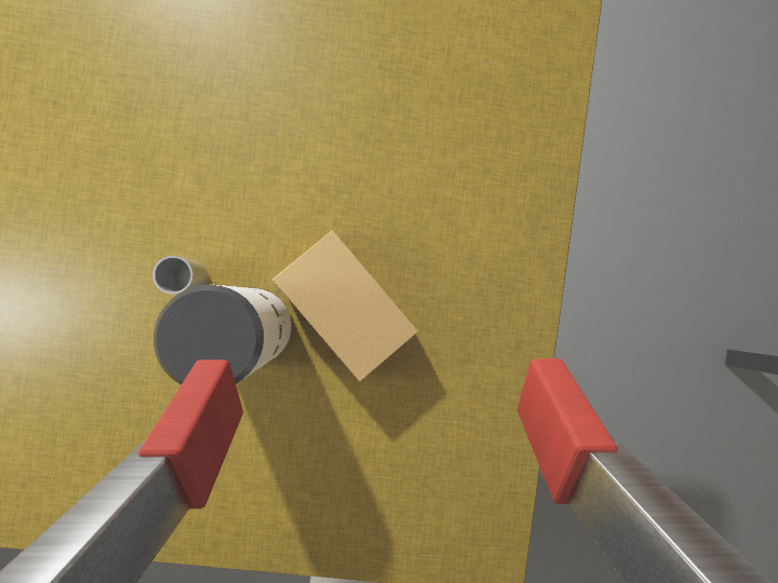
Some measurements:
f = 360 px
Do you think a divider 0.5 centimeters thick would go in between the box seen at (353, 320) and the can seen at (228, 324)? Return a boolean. true
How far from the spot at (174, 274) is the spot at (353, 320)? 17.7 centimeters
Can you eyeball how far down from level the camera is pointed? 86°
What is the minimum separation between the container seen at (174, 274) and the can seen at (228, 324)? 2.2 centimeters
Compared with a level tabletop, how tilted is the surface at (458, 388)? 0°
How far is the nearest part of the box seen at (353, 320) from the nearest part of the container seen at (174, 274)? 6.7 centimeters
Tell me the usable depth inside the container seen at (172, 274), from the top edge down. 2.9 centimeters
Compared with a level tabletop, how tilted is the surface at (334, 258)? 0°
